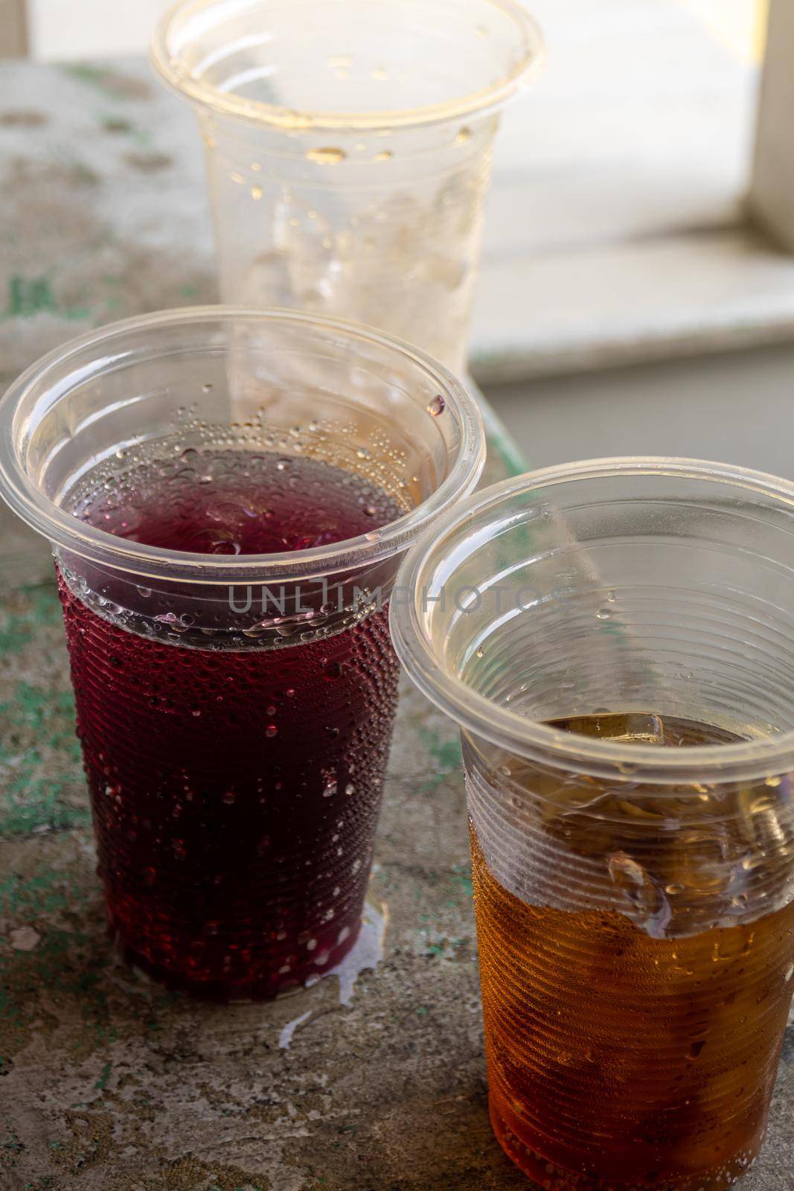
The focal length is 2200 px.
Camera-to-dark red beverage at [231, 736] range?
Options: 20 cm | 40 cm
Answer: 40 cm
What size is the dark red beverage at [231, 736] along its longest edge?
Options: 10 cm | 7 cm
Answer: 10 cm
